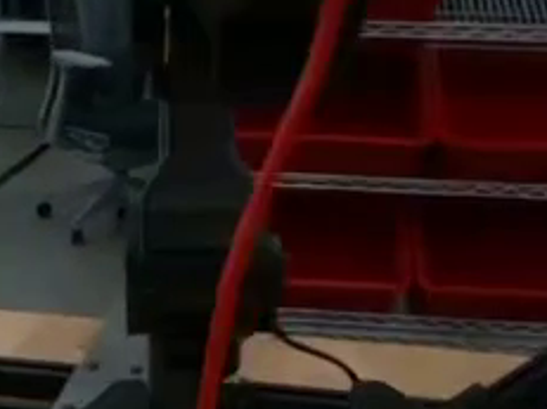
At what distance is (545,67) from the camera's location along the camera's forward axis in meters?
1.826

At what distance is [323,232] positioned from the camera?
1.933m

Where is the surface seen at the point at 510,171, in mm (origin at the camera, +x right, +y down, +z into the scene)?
(505, -67, 1743)

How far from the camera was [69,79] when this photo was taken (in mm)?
3090

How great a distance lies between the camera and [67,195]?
3.545m

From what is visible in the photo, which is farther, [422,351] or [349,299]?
[349,299]

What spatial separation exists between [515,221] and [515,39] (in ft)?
1.674

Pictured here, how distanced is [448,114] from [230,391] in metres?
1.436

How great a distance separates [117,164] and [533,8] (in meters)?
1.946

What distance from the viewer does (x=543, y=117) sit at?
1.808 meters

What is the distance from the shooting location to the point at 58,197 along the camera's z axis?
3.542 m

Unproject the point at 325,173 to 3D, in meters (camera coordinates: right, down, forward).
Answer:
(0.111, -0.066, 1.767)

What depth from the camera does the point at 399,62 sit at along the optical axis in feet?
5.901

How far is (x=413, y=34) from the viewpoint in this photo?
1.640m

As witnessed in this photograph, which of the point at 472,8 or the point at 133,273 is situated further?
the point at 472,8

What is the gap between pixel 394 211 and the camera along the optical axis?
1.938 m

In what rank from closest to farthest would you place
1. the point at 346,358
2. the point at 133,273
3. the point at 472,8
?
1. the point at 133,273
2. the point at 346,358
3. the point at 472,8

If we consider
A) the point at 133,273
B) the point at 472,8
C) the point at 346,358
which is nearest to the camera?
the point at 133,273

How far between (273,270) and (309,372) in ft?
0.507

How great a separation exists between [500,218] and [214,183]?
1.695 metres

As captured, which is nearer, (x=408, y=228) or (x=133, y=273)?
(x=133, y=273)

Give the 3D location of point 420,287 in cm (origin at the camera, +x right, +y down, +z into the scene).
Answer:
(34.1, 19.9, 185.3)

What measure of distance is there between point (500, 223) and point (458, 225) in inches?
4.12
